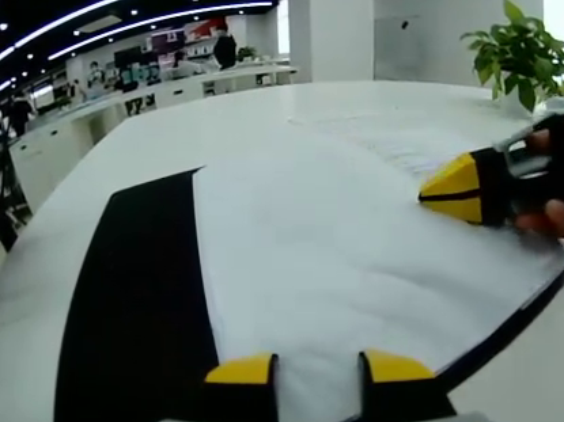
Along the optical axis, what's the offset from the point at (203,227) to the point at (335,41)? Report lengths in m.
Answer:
2.253 metres
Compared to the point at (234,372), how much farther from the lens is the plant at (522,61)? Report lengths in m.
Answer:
0.419 metres
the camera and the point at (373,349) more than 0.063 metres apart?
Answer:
yes
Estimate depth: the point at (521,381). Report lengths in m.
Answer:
0.082 metres
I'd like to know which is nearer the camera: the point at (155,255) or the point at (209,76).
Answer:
the point at (155,255)
